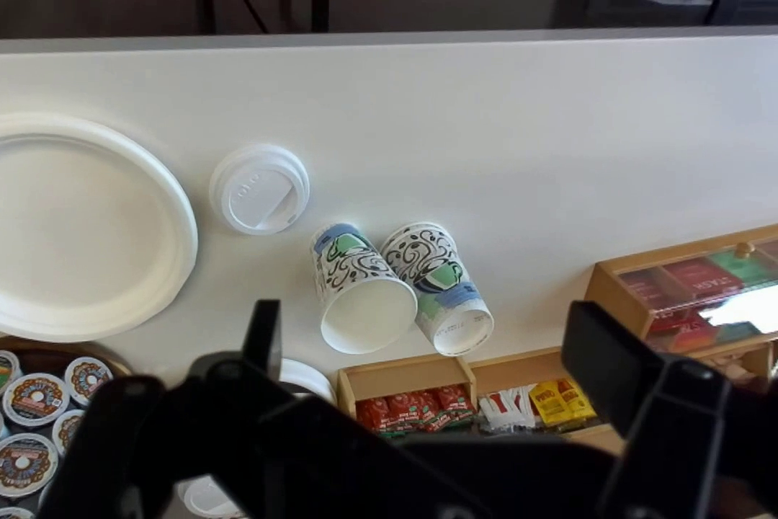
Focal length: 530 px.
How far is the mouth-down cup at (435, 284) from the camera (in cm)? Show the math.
Real size ≈ 14.0 cm
Edge pixels: (406, 225), (469, 350)
Size in pixels = √((469 - 406)² + (350 - 225)²) = 140 px
Depth = focal length · real size / size in pixels = 530 · 14.0 / 140 = 53.0 cm
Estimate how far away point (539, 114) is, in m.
0.508
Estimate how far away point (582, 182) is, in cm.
57.3
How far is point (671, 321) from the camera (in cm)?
61.4
